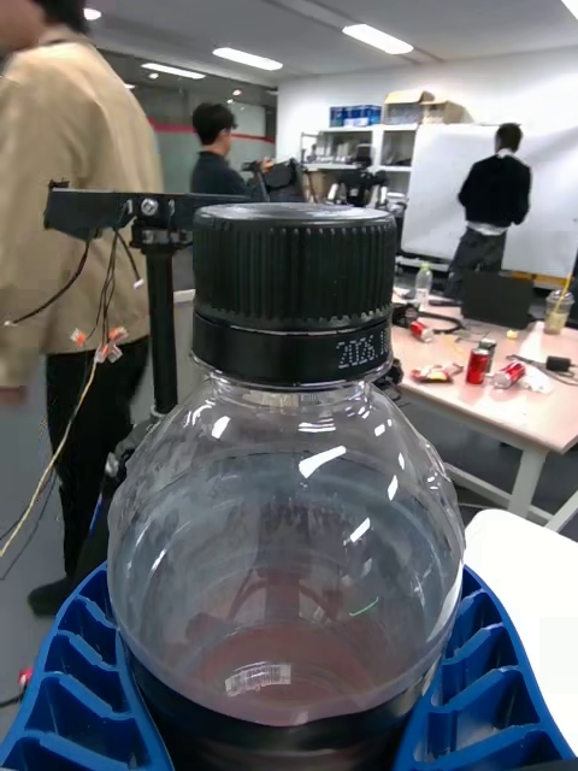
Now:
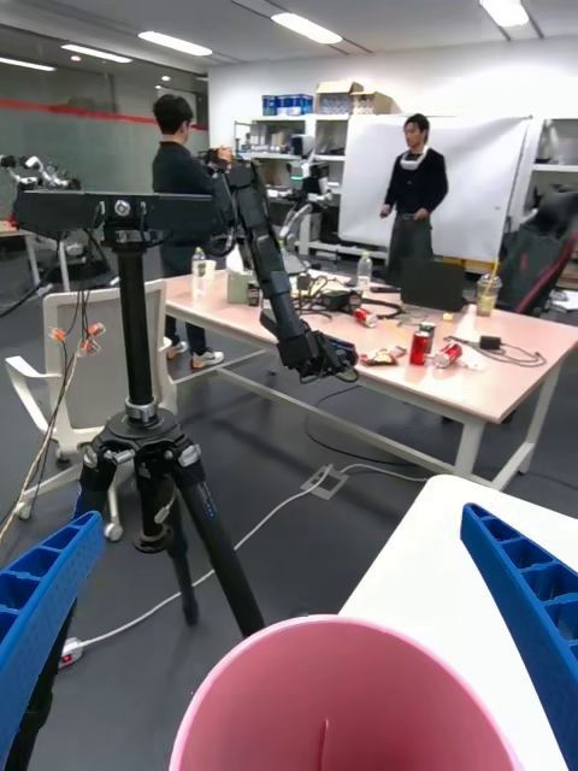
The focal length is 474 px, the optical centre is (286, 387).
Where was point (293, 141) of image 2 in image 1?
[359, 152]
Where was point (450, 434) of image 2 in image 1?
[510, 460]
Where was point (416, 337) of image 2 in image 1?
[473, 355]
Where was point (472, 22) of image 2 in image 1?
[552, 25]
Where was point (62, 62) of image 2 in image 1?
[141, 79]
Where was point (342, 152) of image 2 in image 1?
[409, 163]
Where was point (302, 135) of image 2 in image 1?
[369, 146]
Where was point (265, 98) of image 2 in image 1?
[333, 109]
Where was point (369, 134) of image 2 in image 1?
[437, 144]
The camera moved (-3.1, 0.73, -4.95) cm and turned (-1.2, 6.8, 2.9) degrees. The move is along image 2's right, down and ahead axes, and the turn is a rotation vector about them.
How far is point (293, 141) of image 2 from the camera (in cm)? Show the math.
In image 1: (359, 152)
Lens distortion: small
With the camera's turn undone = (359, 152) rotated by (1.2, -6.8, -2.9) degrees = (290, 140)
Disparity in x = 290 - 293 = -3 px, too small to triangulate
Depth by eye: about 628.3 cm
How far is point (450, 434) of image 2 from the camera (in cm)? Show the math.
In image 1: (510, 460)
Lens distortion: small
With the camera's turn undone = (510, 460) rotated by (1.2, -6.8, -2.9) degrees = (447, 437)
Disparity in x = 447 - 450 = -3 px, too small to triangulate
Depth by eye: about 259.6 cm
